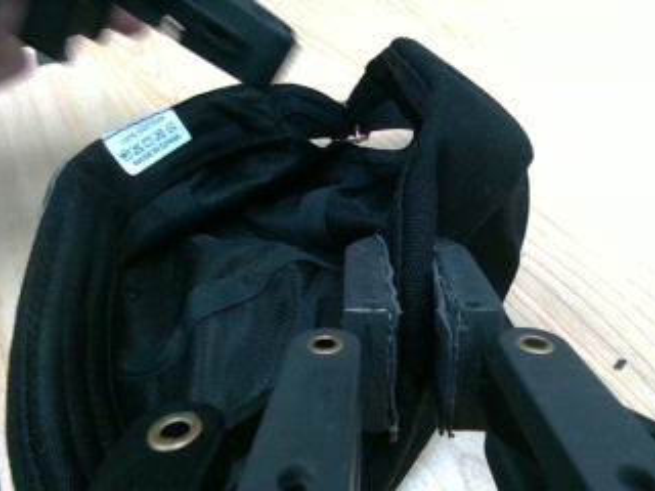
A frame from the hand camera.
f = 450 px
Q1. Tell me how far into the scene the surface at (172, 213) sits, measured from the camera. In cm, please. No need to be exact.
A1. 19 centimeters or so.

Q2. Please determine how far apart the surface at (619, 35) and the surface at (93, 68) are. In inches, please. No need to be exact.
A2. They're about 16 inches apart.

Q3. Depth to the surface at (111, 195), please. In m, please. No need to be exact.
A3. That's 0.18 meters.

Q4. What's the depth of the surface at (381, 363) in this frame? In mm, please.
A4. Maybe 78 millimeters.

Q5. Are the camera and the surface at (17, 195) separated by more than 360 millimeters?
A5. no

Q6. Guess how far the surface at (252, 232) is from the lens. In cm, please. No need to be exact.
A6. That's 20 centimeters.

